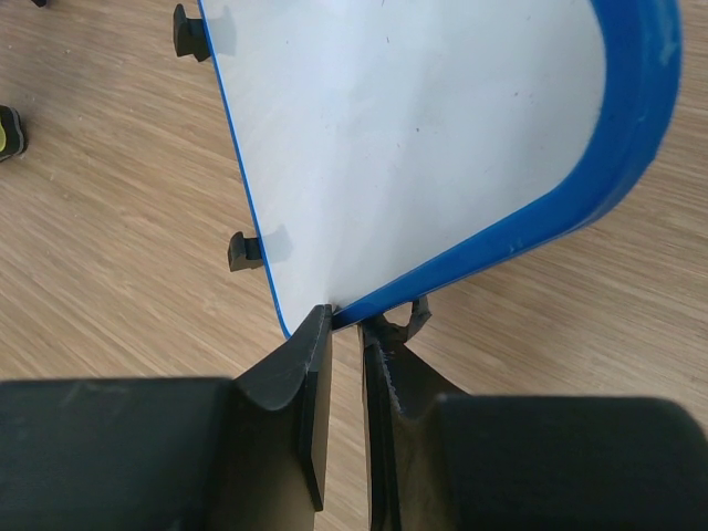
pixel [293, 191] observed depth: 15.8 cm
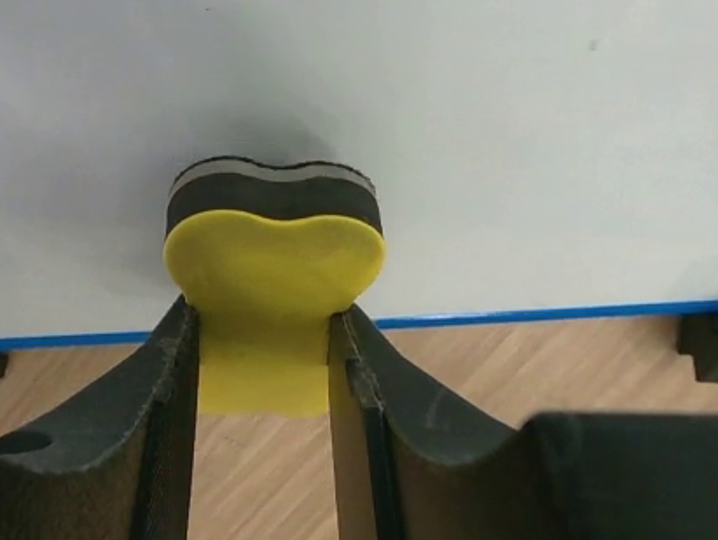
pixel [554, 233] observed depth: 17.5 cm
